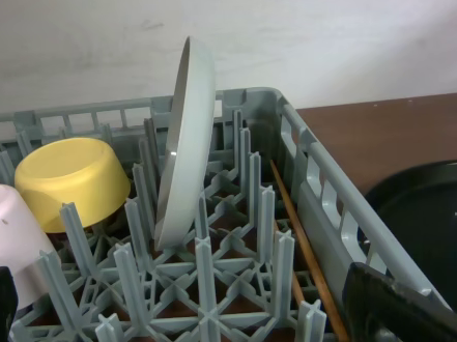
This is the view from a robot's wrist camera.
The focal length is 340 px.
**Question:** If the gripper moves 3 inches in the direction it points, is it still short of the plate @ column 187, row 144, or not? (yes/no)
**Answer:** Yes

